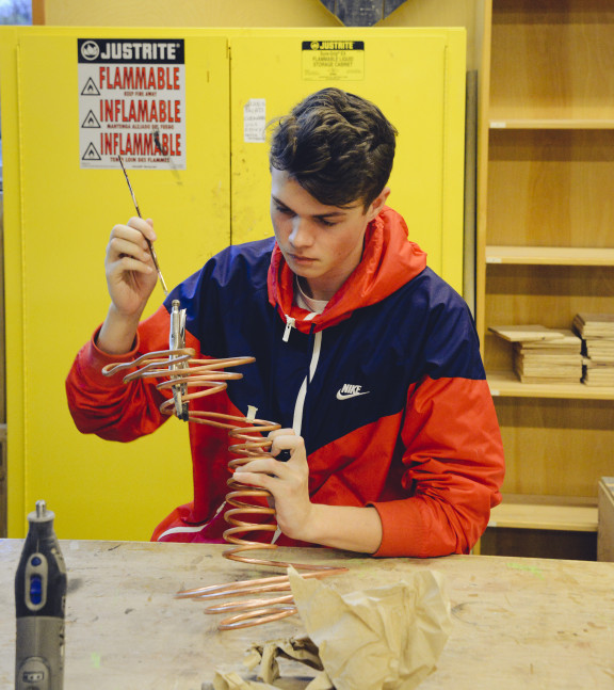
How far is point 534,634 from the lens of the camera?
3.59ft

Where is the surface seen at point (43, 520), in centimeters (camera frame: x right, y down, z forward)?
(-28, 19, 83)

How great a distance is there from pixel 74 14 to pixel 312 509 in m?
2.80

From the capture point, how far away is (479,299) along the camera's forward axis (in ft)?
9.31

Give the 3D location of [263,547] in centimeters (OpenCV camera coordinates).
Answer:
(-7, 35, 132)

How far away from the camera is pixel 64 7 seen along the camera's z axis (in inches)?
129

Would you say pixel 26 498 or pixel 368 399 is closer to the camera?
pixel 368 399

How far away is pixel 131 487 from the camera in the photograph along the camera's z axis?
284cm

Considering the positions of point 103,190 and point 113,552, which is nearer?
point 113,552

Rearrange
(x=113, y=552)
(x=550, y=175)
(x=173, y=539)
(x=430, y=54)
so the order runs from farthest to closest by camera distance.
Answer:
1. (x=550, y=175)
2. (x=430, y=54)
3. (x=173, y=539)
4. (x=113, y=552)

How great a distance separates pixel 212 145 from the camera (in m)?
2.75

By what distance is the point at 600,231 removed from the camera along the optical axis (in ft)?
10.4

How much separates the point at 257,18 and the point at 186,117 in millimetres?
813

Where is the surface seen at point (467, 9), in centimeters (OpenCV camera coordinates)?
(66, -139, 319)

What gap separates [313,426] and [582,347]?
1.77 meters

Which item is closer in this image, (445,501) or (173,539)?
(445,501)

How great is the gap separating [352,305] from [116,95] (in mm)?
1689

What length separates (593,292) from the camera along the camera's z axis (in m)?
3.18

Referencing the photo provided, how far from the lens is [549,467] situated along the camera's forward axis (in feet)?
10.8

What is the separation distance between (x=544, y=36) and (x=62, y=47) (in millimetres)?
1856

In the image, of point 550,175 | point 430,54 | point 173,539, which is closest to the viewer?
point 173,539

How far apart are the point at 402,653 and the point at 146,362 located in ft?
2.14

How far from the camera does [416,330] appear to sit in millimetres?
1496
